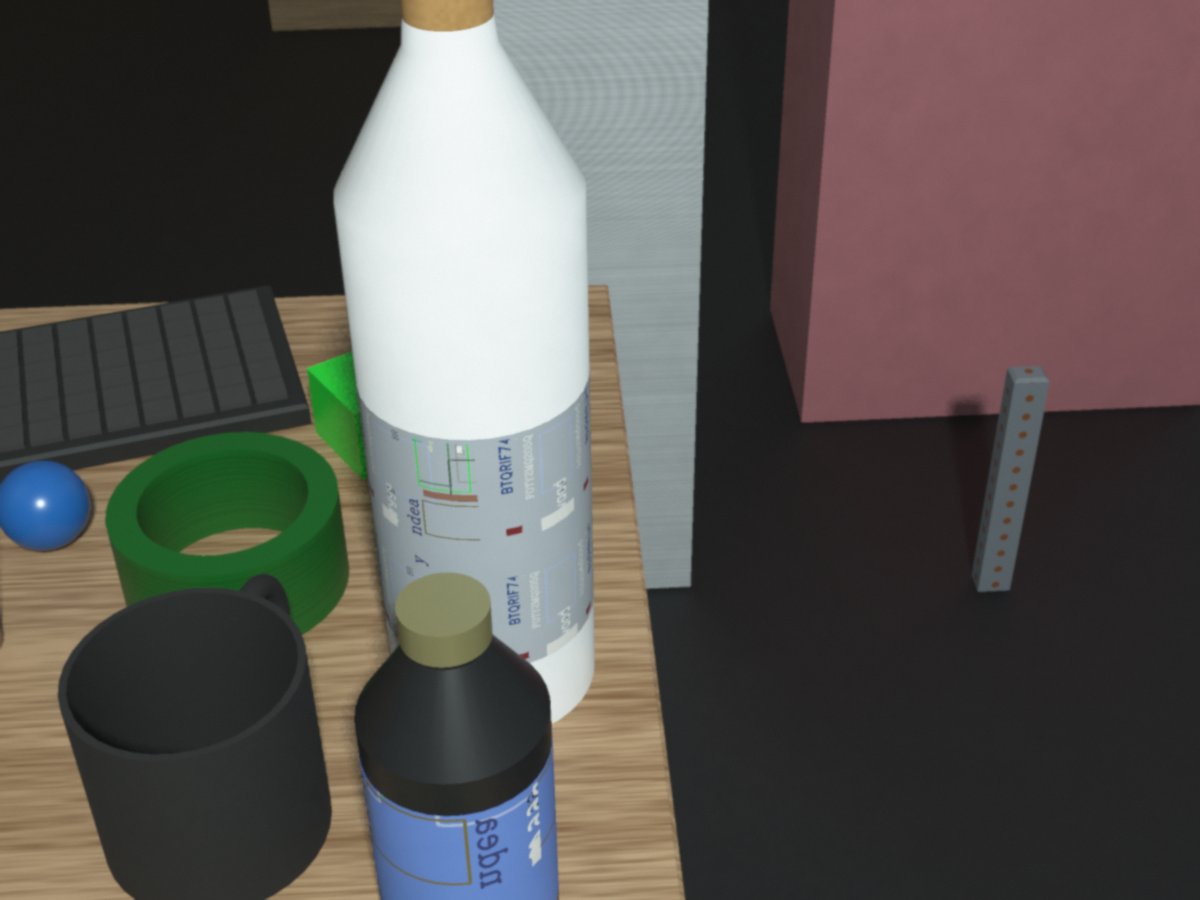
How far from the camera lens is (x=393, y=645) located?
663 millimetres

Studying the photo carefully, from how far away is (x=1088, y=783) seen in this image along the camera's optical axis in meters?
1.792

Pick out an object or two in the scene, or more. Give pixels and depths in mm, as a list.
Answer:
- mug [190,700]: 641 mm
- bottle [457,755]: 502 mm

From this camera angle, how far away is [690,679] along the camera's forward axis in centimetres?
193.0

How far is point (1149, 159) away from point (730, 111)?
1.219 metres

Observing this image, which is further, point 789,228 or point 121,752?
point 789,228

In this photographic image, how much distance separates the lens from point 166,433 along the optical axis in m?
0.815

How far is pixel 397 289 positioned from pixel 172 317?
40.0 cm

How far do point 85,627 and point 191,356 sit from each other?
0.196 meters

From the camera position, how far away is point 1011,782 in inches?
70.65

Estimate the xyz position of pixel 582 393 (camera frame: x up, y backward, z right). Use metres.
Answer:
(0.021, -0.592, -0.007)

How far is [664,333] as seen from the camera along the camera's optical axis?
182.4 cm

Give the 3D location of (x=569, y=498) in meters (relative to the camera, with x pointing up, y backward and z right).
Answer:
(-0.019, -0.608, -0.012)

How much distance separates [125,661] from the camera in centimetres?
61.1

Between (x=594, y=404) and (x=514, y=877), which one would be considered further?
(x=594, y=404)

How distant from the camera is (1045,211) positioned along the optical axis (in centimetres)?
215.6

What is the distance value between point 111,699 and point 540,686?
0.614ft

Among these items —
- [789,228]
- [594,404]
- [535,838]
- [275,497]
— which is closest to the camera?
[535,838]
